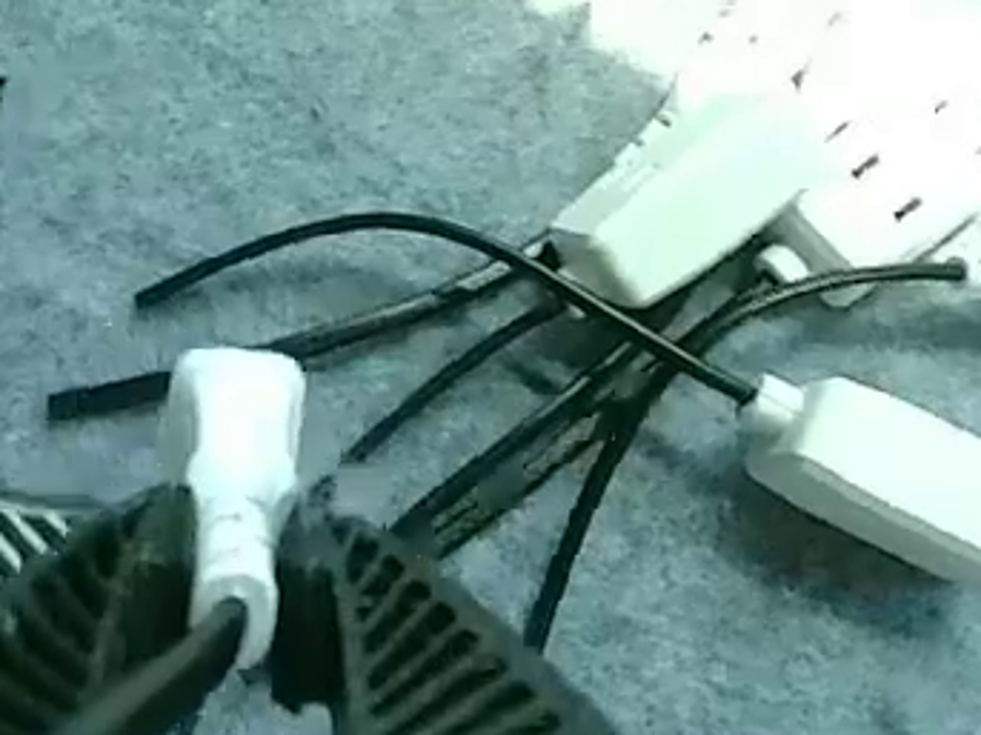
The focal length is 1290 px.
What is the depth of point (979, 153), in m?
0.256
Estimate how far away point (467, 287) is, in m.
0.262
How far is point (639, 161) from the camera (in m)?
0.257
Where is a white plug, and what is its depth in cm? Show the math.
Pixel: (862, 459)
Endpoints: (867, 541), (930, 416)
Span in pixels = √((930 - 867)² + (541 - 416)²) = 140 px
True span ≈ 2.6 cm
Depth = focal length · true span / span in pixels = 1290 · 2.6 / 140 = 24.0 cm
